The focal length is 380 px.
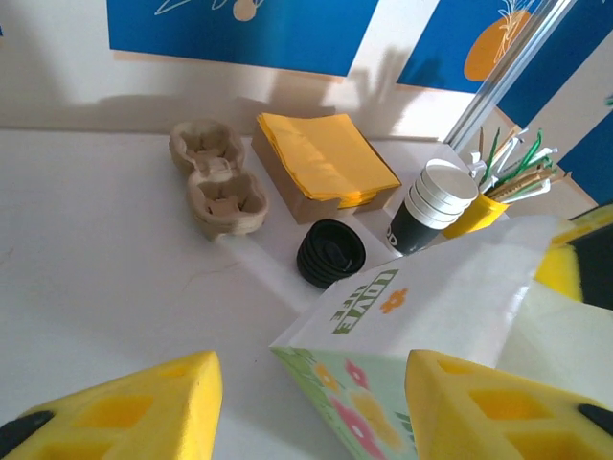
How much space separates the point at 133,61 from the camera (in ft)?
1.88

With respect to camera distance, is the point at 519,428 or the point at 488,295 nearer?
the point at 519,428

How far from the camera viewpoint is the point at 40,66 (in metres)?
0.53

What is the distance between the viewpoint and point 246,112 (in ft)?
2.35

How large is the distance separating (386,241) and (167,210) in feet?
1.18

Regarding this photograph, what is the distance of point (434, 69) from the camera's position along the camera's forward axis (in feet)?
2.64

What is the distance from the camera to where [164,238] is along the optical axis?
52.0 cm

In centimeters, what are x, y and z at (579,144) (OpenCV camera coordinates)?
(55.1, -17.2, 75.3)

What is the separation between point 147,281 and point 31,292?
0.12m

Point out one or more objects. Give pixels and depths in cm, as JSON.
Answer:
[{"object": "yellow holder", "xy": [479, 216], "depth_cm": 66.2}, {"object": "coffee cups", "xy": [436, 201], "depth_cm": 54.0}]

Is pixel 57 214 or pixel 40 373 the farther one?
pixel 57 214

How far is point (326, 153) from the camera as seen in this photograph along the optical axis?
2.212 feet

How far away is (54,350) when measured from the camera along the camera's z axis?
1.278 ft

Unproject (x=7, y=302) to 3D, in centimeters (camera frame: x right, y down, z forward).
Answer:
(-32.5, 7.9, 40.4)

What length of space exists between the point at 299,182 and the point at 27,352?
399 mm

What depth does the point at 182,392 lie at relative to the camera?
0.07 m

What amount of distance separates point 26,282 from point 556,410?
512 millimetres
